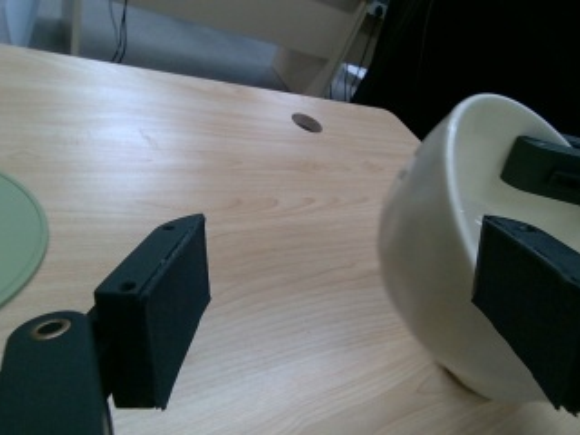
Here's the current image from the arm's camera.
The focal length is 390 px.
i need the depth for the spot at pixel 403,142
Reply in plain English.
It's roughly 673 millimetres from the lens.
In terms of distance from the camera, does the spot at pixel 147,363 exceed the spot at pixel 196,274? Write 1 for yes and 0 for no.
0
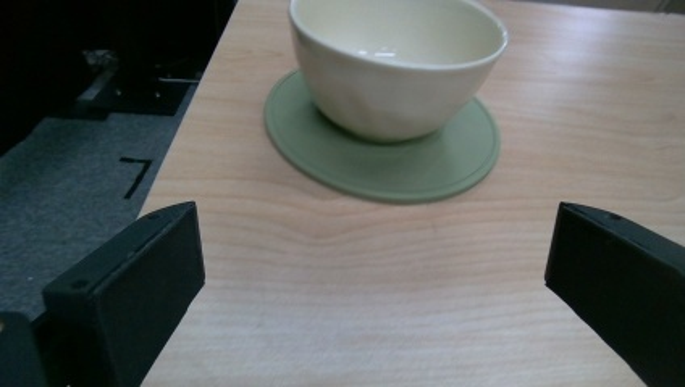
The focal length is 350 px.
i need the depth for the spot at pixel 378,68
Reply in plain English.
It's roughly 156 millimetres from the lens.
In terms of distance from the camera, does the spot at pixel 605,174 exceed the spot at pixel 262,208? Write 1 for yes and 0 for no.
1
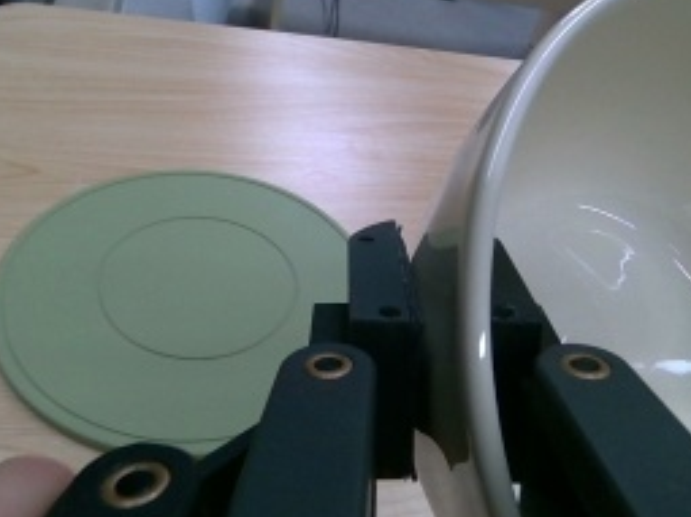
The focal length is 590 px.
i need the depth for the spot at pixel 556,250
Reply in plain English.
It's roughly 159 millimetres from the lens.
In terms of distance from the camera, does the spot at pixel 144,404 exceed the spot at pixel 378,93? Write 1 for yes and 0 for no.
0
